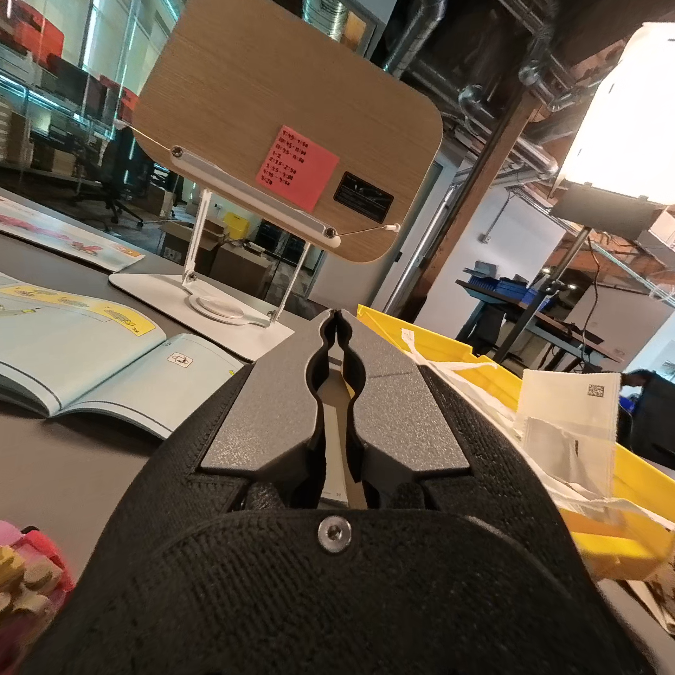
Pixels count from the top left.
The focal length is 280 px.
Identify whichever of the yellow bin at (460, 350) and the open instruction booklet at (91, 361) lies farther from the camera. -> The yellow bin
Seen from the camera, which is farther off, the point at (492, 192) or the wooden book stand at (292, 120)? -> The point at (492, 192)
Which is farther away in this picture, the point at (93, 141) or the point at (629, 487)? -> The point at (93, 141)
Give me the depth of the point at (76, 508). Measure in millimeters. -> 129 mm
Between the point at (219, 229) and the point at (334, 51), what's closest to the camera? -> The point at (334, 51)
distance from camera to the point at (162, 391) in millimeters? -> 194 mm
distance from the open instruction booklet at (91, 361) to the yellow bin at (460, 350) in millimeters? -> 449 mm
